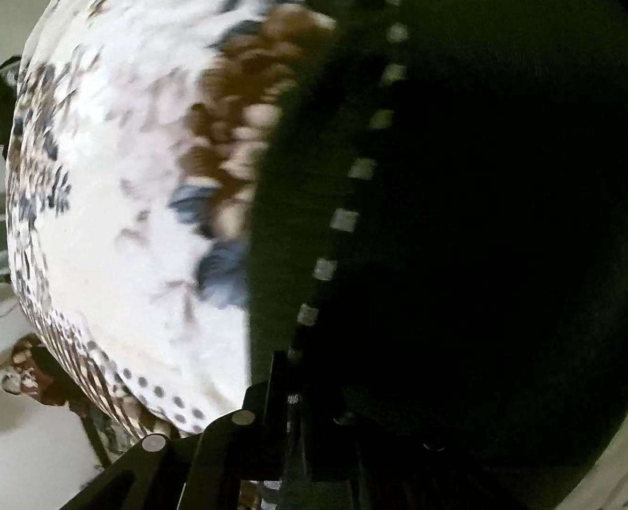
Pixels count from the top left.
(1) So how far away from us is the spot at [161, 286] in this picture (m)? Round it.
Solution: 0.16 m from the camera.
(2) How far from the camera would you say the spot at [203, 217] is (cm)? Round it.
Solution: Its depth is about 14 cm.
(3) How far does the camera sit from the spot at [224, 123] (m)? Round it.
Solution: Around 0.13 m.
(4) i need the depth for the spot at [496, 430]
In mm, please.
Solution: Its depth is about 98 mm.
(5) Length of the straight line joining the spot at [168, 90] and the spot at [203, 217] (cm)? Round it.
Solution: That's roughly 9 cm.
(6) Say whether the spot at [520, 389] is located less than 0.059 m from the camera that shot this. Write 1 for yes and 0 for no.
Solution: 0
